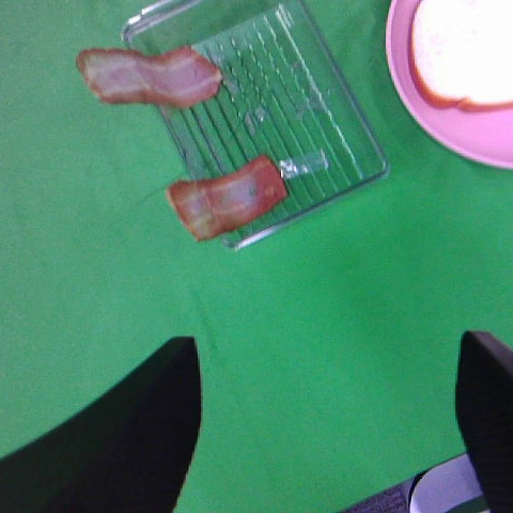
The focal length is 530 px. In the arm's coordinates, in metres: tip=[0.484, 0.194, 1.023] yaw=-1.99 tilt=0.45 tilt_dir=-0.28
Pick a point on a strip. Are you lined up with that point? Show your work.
Strip: at (180, 79)
Going straight down, the gripper lands at: (342, 304)
Offset right in the picture: about -0.134 m
Offset up in the picture: about 0.181 m
Picture right, in the arm's axes = (cos(yaw), sin(yaw)) = (cos(-1.99), sin(-1.99)) = (-0.407, -0.913)
Picture up, in the arm's axes = (-sin(yaw), cos(yaw)) = (0.913, -0.407)
Move = offset right * picture right + offset up * picture up = -0.134 * (-0.407, -0.913) + 0.181 * (0.913, -0.407) = (0.220, 0.049) m
Target = tip + move = (0.484, 0.194) + (0.220, 0.049) = (0.704, 0.243) m
Length of the move = sqrt(0.220^2 + 0.049^2) = 0.225 m
Lined up (within 0.02 m)? 0.225 >= 0.02, so no
